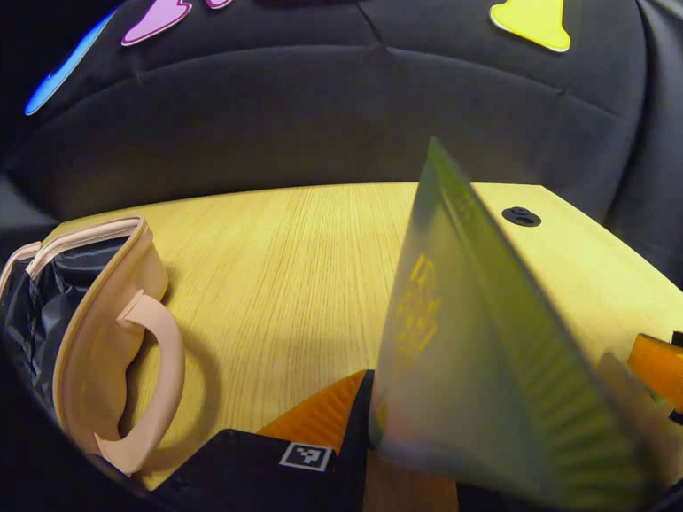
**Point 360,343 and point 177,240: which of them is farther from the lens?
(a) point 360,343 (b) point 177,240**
b

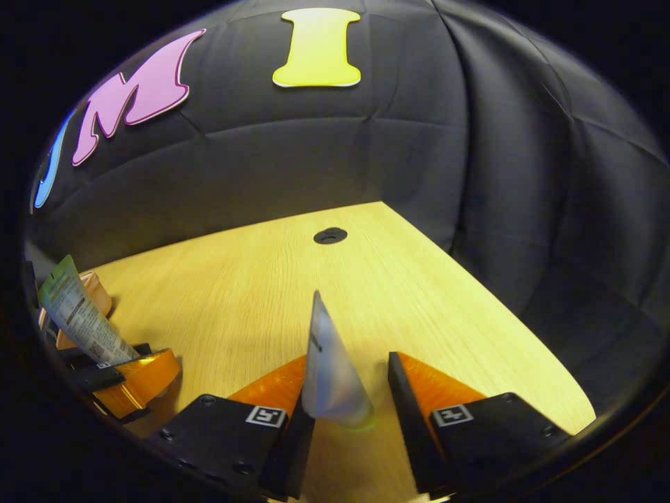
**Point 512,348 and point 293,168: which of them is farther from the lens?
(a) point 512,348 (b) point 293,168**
b

